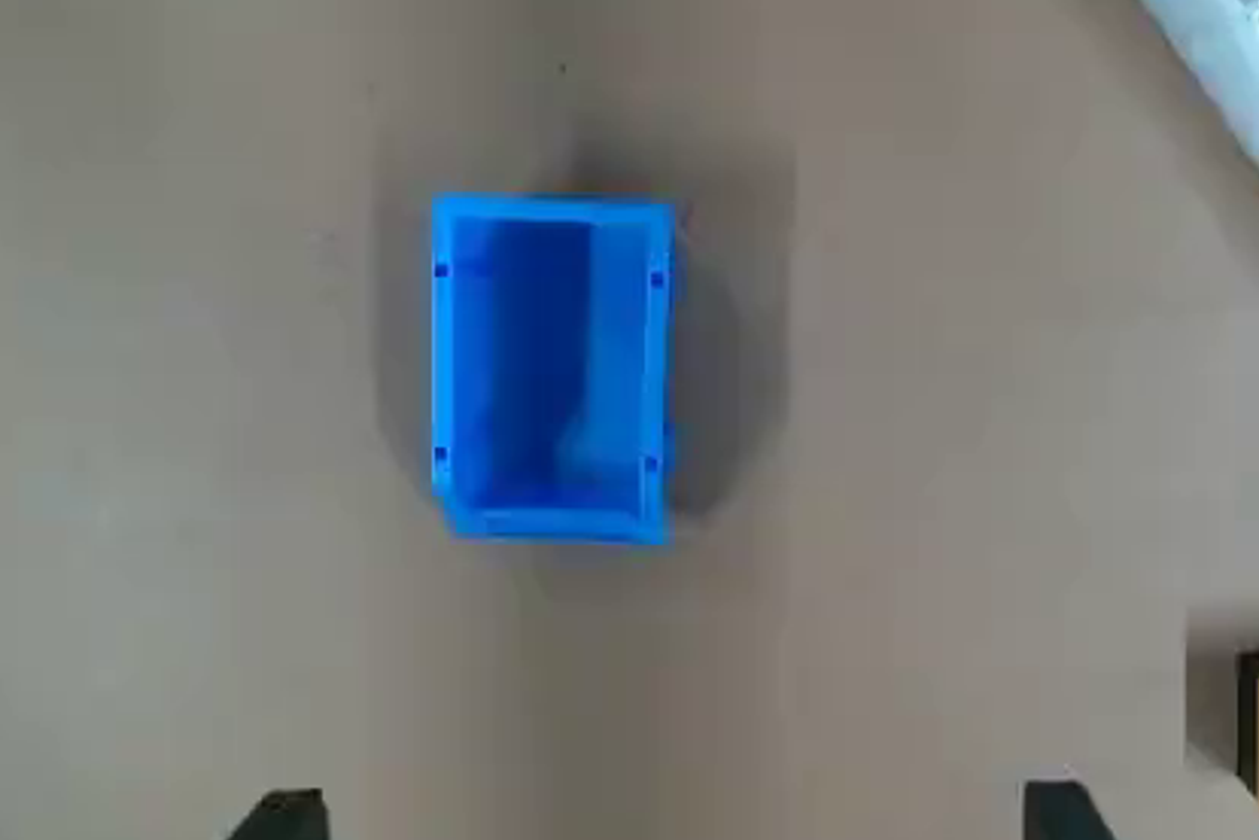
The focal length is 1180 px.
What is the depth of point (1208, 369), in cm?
62.8
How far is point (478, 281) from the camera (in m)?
0.591
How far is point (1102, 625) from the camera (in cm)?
65.3
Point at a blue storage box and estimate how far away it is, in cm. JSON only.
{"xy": [548, 290], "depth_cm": 63.1}
